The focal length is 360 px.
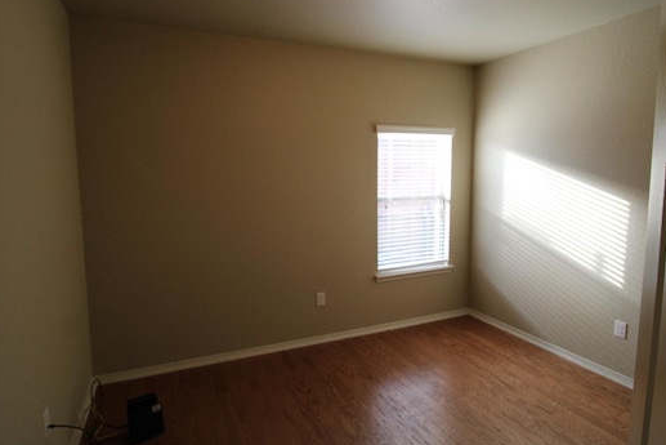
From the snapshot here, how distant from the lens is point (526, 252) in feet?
11.0

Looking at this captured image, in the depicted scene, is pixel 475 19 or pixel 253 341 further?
pixel 253 341

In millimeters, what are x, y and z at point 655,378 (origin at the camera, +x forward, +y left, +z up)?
(734, -632, -306)

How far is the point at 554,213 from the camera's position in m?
3.09

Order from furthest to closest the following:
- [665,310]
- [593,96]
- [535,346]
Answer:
[535,346] > [593,96] > [665,310]

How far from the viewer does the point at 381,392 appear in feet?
8.33

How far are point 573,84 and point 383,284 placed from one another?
230 cm

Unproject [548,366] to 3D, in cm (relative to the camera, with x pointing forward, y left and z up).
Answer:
(292, -169, -114)

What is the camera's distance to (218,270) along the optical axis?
288 cm

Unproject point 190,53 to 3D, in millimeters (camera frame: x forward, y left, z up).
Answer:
(2646, 1068, 1256)

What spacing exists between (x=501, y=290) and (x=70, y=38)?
162 inches

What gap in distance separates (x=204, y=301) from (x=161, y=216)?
2.44 feet

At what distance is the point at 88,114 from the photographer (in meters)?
2.42

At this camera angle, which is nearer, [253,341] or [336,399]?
[336,399]

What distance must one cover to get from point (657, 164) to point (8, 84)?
6.79 ft

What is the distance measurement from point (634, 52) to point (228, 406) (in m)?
3.63

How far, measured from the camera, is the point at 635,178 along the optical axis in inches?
101

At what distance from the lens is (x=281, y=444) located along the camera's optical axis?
2.04 meters

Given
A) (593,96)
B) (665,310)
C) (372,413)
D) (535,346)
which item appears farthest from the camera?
(535,346)

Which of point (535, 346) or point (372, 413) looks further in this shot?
point (535, 346)

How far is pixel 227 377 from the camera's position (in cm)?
273

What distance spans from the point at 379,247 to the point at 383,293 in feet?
1.51

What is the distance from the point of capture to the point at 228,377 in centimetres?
273
